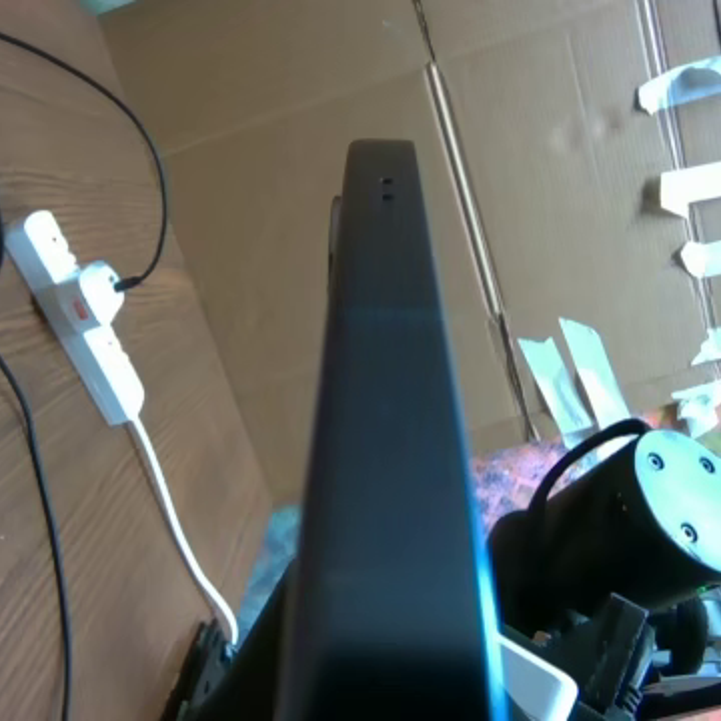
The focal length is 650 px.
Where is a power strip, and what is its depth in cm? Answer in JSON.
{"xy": [81, 301], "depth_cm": 55.1}
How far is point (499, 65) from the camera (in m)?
0.92
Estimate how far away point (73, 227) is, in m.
0.68
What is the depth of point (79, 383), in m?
0.59
